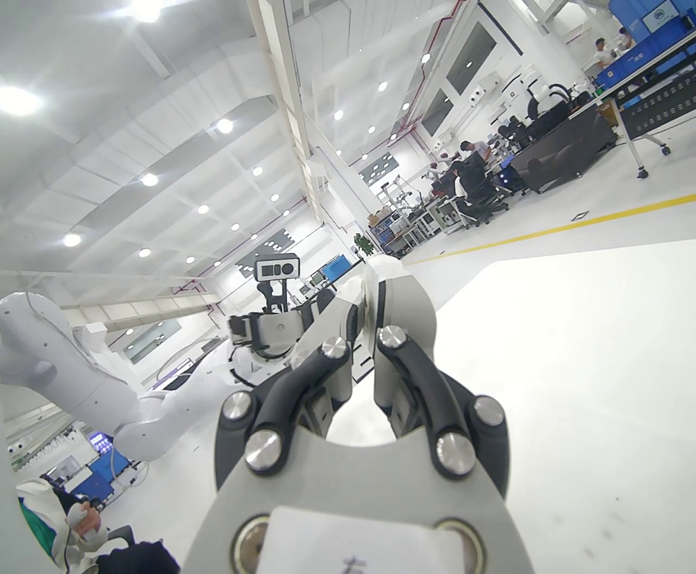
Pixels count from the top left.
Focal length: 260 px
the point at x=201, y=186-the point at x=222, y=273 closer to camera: The point at x=201, y=186.
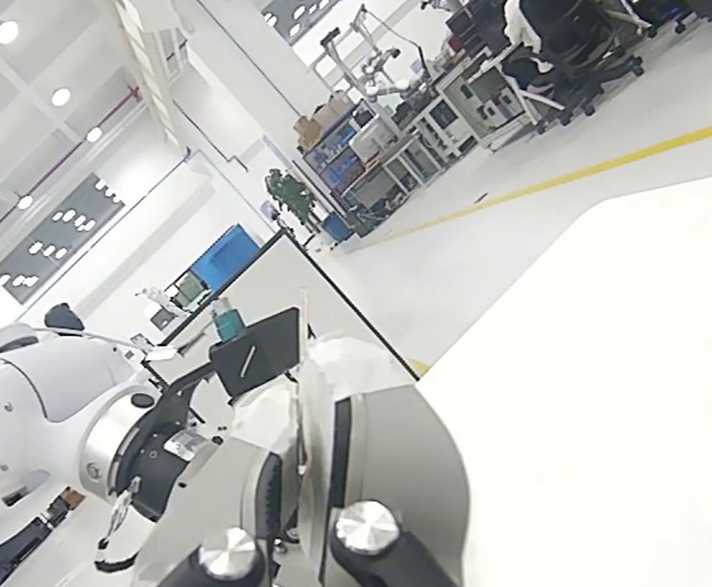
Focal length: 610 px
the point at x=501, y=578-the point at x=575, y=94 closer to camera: The point at x=501, y=578.
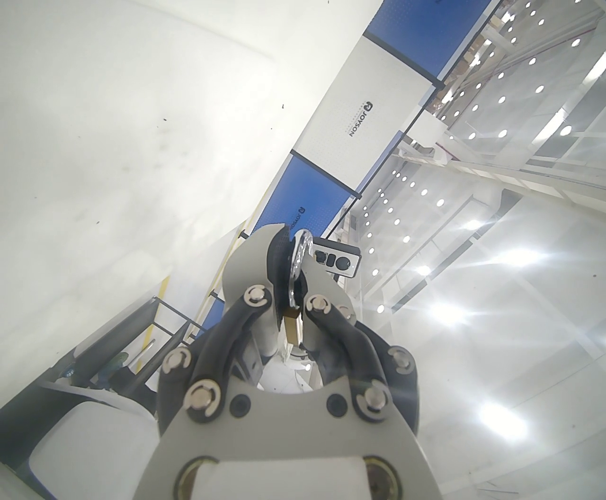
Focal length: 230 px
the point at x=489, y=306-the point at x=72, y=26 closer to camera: The point at x=72, y=26.
